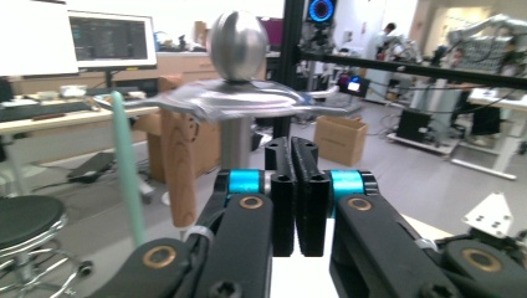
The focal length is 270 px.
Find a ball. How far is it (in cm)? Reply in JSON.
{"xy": [238, 37], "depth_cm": 13.5}
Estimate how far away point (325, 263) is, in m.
0.555
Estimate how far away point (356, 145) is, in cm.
240.9
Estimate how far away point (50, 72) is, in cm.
139.5
